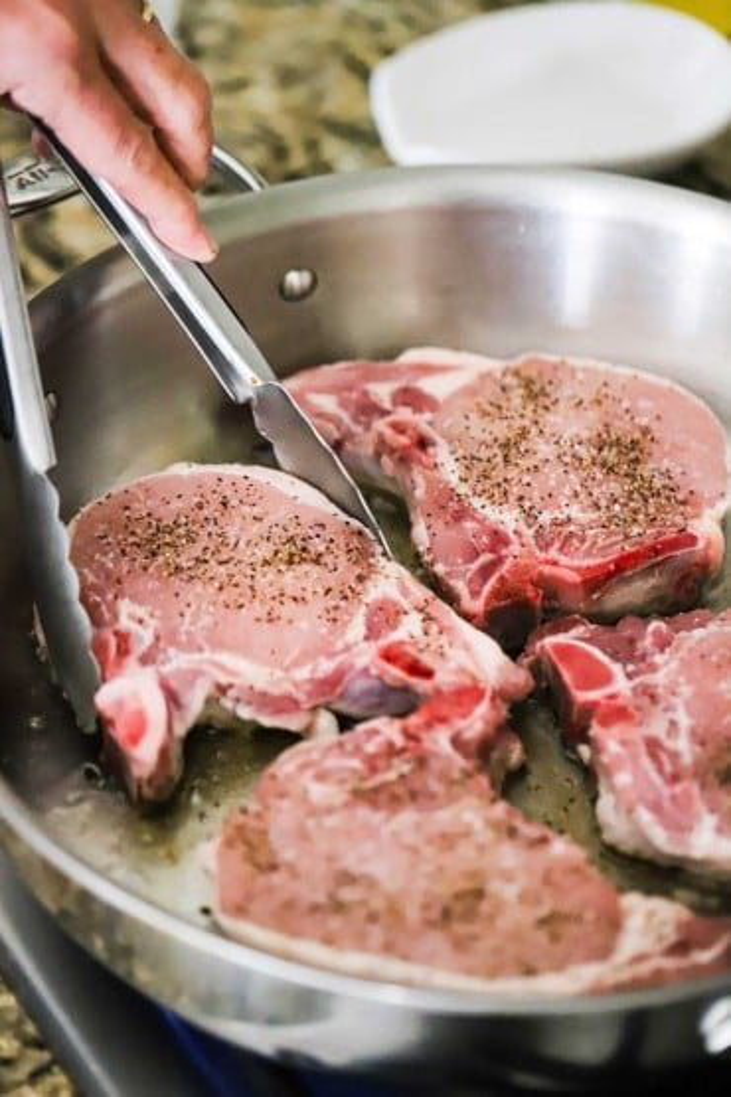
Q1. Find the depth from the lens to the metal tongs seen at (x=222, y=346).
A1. 731 mm

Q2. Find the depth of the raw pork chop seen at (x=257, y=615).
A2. 705 mm

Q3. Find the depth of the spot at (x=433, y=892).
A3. 621 mm

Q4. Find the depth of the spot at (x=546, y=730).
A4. 706 mm

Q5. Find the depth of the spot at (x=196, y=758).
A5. 698 mm

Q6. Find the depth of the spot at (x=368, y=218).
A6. 815 mm

